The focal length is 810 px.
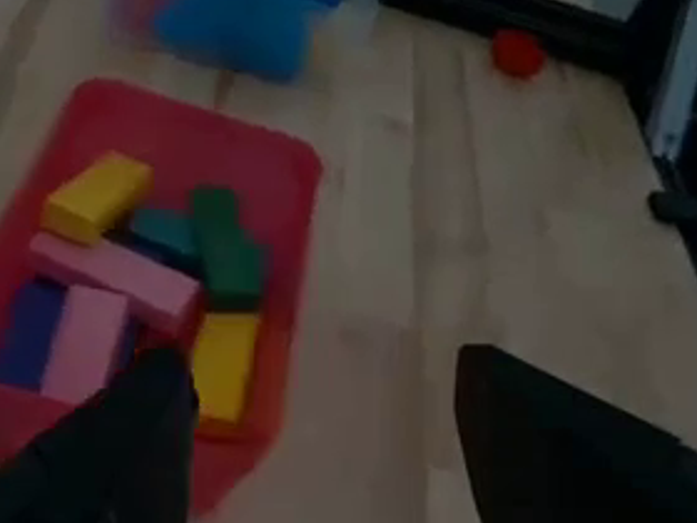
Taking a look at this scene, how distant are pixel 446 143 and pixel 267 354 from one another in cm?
27.3

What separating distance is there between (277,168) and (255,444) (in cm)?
16.0

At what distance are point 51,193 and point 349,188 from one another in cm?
19.6

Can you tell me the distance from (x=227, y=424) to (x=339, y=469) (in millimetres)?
57

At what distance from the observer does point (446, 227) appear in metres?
0.504

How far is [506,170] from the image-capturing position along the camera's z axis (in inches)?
22.44

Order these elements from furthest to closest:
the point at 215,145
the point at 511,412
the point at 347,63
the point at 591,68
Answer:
the point at 591,68
the point at 347,63
the point at 215,145
the point at 511,412

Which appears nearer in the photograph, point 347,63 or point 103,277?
point 103,277

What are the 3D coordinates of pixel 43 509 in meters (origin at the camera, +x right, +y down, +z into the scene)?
(-0.024, 0.019, 0.060)

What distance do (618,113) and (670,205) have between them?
120 mm

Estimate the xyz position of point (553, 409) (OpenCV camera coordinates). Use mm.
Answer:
(21, 15, 87)

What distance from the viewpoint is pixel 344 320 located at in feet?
1.388

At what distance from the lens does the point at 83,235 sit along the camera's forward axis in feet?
1.153

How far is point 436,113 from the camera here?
23.36 inches

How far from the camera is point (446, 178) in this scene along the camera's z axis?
54.0 cm

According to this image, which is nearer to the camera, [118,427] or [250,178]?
[118,427]

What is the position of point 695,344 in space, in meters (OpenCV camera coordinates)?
(0.205, 0.049, 0.505)

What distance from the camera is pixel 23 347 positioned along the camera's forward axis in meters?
0.322

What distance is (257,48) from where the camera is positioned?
0.532 meters

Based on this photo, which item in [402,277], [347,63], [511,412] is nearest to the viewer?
[511,412]

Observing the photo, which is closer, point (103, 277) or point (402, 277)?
point (103, 277)

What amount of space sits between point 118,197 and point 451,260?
20.5 cm

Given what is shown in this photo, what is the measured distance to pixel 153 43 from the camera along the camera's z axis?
1.745 feet
